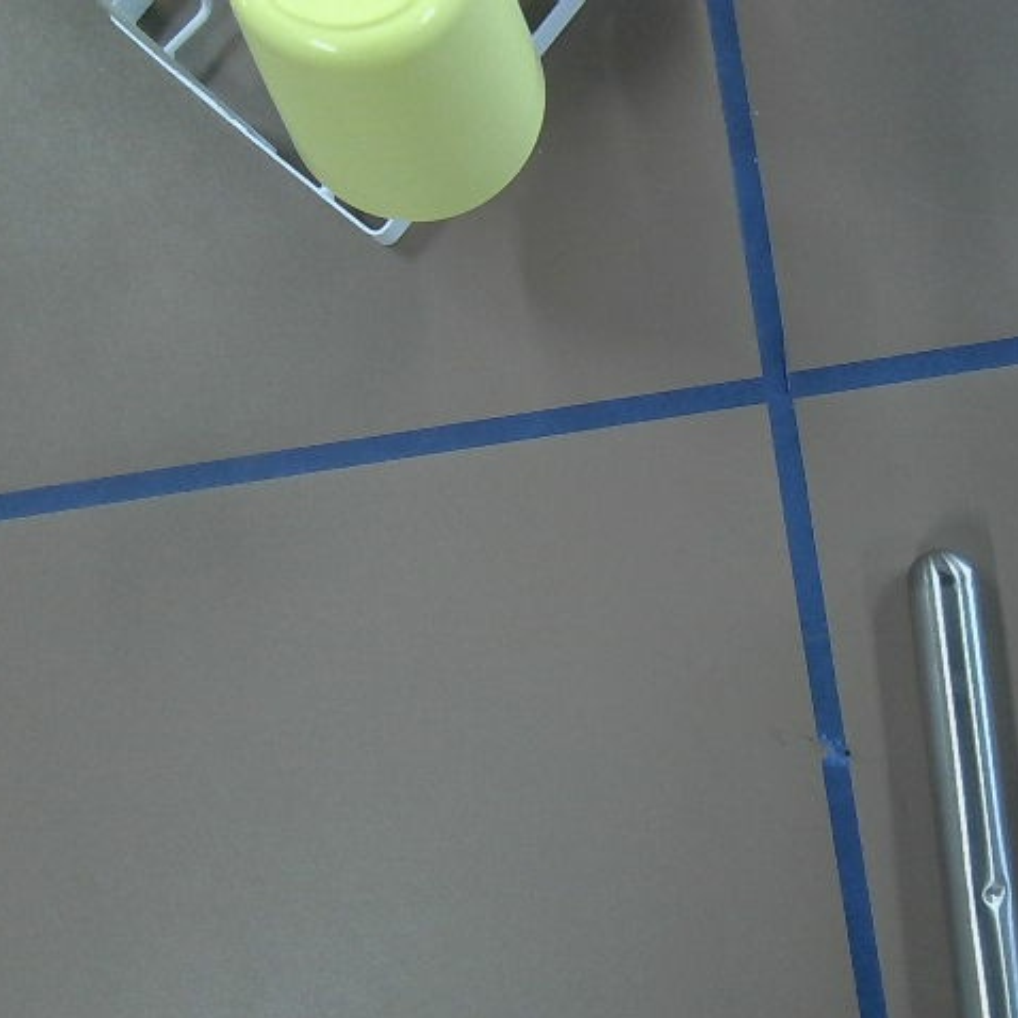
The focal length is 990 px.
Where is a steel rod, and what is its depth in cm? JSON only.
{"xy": [972, 810], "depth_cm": 35.9}
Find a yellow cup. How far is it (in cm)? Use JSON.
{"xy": [399, 96], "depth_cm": 24.6}
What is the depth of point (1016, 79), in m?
0.363
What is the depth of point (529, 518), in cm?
36.9
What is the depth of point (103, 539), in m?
0.375
